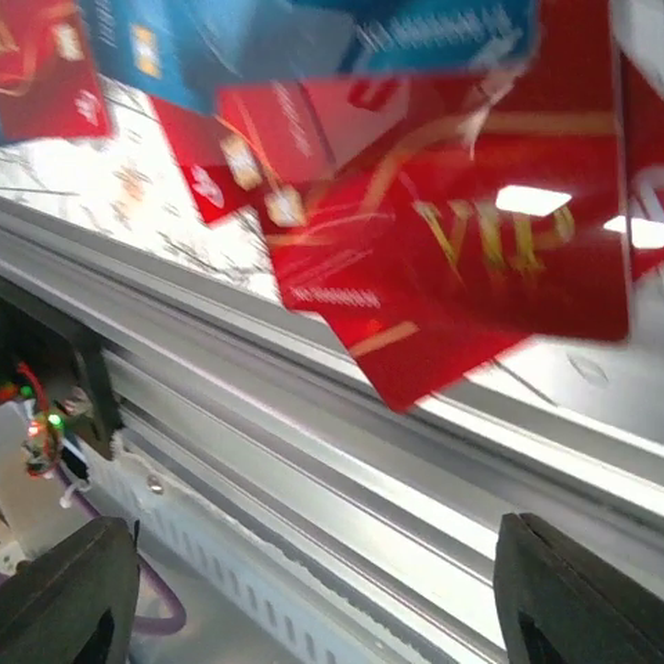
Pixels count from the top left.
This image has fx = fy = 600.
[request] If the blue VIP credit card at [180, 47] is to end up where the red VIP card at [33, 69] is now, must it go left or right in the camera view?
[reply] left
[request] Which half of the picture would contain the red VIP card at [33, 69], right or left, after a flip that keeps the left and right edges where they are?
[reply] left
